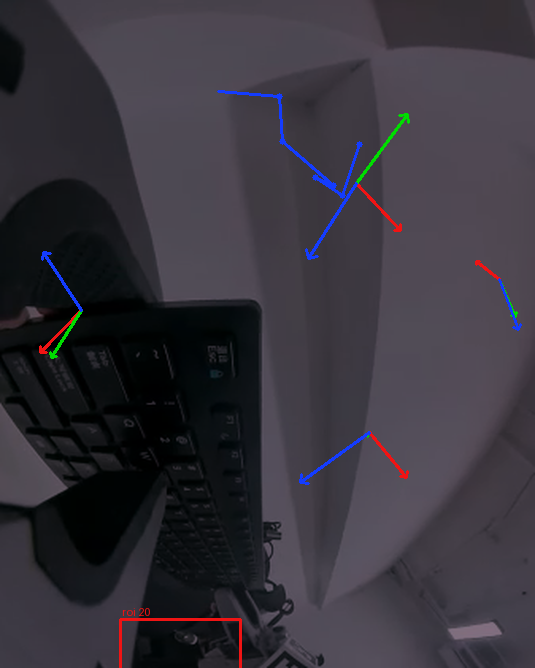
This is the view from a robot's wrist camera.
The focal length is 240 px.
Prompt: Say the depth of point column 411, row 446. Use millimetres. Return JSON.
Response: {"value_mm": 639}

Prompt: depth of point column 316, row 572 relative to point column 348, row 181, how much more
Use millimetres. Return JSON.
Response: {"value_mm": 1014}

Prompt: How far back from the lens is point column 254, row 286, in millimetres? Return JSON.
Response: {"value_mm": 469}

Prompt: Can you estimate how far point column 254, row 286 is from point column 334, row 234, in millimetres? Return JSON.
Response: {"value_mm": 178}

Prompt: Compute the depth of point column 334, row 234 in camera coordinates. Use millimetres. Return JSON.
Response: {"value_mm": 445}

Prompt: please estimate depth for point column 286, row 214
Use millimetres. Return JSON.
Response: {"value_mm": 445}

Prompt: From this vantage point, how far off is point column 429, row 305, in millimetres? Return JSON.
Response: {"value_mm": 425}

